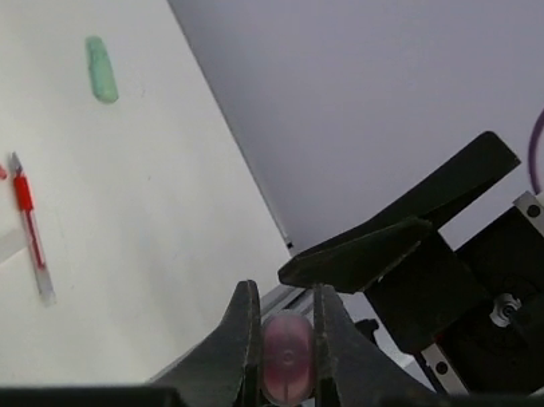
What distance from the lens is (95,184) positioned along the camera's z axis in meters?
0.525

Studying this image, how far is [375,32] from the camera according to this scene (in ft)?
2.629

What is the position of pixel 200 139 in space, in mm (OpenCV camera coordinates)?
(-98, -87, 733)

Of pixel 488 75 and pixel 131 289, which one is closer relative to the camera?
pixel 131 289

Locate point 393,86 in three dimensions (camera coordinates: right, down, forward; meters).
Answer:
(0.187, -0.179, 0.803)

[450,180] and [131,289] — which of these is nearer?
[450,180]

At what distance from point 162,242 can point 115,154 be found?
0.106m

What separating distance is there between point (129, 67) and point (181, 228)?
21.6cm

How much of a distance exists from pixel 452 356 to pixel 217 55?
0.772m

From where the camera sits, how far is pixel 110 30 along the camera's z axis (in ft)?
2.176

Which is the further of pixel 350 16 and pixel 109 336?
pixel 350 16

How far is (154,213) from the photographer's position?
1.911 feet

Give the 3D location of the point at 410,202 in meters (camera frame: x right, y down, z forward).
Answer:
(0.062, 0.000, 0.229)

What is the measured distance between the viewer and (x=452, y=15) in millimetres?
753

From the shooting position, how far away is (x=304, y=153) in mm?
879

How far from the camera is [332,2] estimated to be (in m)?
0.822

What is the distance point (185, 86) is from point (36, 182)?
13.43 inches

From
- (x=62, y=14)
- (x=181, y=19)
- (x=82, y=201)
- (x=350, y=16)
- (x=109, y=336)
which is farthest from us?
(x=181, y=19)

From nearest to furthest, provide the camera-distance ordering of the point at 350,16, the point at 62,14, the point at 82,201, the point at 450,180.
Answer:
the point at 450,180
the point at 82,201
the point at 62,14
the point at 350,16

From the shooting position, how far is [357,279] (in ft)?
0.776

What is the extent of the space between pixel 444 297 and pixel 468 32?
0.618 metres

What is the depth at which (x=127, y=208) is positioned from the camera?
1.799ft

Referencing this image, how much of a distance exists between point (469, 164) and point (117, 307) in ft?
1.161
